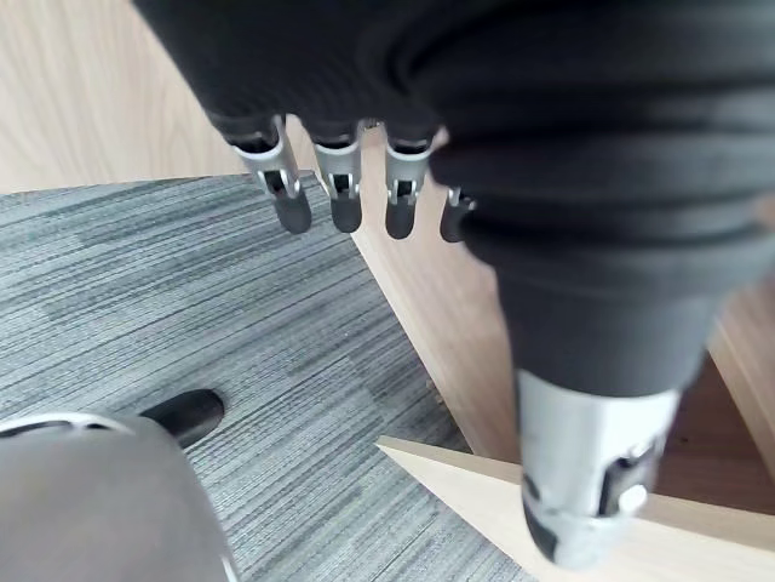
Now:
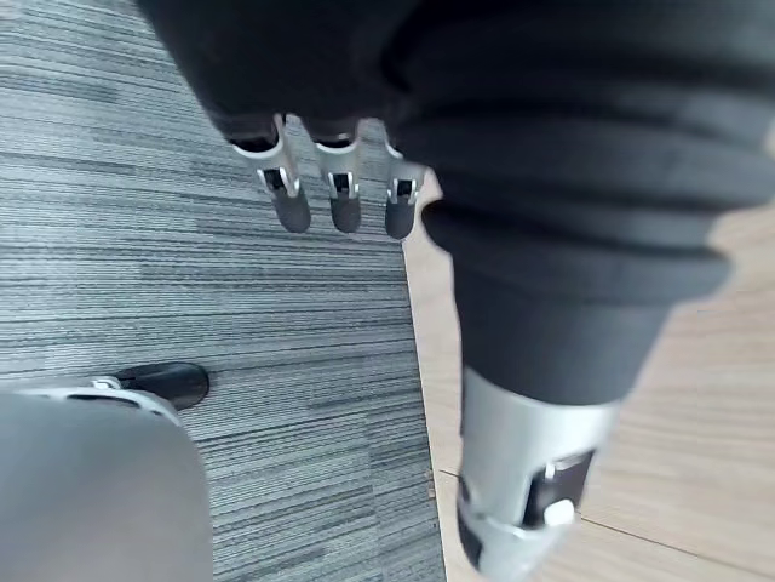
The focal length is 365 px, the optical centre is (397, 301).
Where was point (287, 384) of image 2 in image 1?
[259, 362]
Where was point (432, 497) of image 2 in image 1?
[441, 402]
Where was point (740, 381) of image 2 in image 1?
hidden
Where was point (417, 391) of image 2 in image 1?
[390, 316]
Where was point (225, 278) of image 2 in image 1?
[141, 283]
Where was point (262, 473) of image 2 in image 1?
[271, 450]
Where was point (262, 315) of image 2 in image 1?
[200, 306]
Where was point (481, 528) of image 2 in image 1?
moved
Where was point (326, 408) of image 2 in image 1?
[308, 367]
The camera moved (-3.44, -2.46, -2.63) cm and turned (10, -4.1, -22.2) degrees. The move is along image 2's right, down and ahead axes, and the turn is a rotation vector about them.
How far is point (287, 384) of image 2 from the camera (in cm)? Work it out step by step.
Same point in image 1: (259, 362)
Lens distortion: small
Without the rotation = (259, 362) rotated by (-10, 4.1, 22.2) degrees = (259, 373)
Shift in x = 259 − 287 = -28 px
Pixels from centre = 259 − 397 = -138 px
Depth = (focal length × move right − pixels from centre × move ahead) ÷ shift = (365 × (-3.44) − (-138) × (-2.63)) ÷ (-28) = (-1255.6 − 362.94) ÷ (-28) = -1618.54 ÷ (-28) = 57.8 cm
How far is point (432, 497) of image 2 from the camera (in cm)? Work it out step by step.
Same point in image 1: (441, 402)
Lens distortion: small
Without the rotation = (441, 402) rotated by (-10, 4.1, 22.2) degrees = (413, 490)
Shift in x = 413 − 432 = -19 px
Pixels from centre = 413 − 397 = 16 px
Depth = (focal length × move right − pixels from centre × move ahead) ÷ shift = (365 × (-3.44) − 16 × (-2.63)) ÷ (-19) = (-1255.6 − (-42.08)) ÷ (-19) = -1213.52 ÷ (-19) = 63.9 cm
